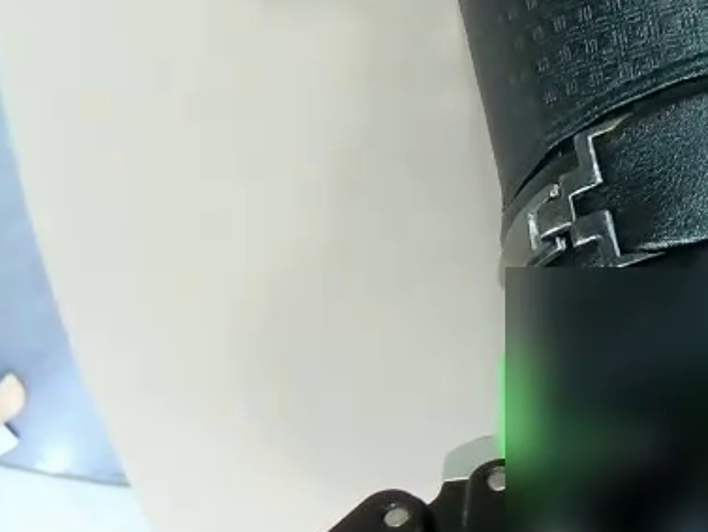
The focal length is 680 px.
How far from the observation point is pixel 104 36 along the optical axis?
182 mm

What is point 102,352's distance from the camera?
235 mm

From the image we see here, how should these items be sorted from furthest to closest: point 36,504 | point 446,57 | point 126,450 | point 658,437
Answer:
point 36,504, point 126,450, point 446,57, point 658,437

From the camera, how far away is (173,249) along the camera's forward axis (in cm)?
21.0

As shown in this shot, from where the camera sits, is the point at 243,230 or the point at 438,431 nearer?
the point at 243,230

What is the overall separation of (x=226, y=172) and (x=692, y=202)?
0.138 metres

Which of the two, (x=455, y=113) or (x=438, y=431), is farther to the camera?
(x=438, y=431)

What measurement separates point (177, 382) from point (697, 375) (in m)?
0.190

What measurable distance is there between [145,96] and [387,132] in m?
0.072

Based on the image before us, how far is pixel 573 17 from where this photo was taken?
0.102 meters

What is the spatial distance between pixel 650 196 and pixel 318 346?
0.461 ft

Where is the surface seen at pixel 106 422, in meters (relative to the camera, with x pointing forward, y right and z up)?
(0.252, -0.098, -0.061)

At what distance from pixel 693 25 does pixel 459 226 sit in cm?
10.6

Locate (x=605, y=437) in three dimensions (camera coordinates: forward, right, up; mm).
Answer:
(84, 32, -23)

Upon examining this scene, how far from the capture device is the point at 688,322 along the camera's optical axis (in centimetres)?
8.3

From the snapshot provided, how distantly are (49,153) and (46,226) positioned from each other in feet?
0.087

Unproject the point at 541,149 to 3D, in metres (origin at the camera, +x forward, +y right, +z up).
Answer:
(0.108, 0.031, 0.019)

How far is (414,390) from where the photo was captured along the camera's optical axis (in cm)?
21.8

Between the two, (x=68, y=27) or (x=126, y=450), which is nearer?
(x=68, y=27)

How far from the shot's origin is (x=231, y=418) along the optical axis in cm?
23.7

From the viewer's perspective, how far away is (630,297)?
0.288ft

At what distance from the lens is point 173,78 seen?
184 millimetres

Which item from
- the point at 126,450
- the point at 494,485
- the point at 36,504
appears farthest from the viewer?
the point at 36,504
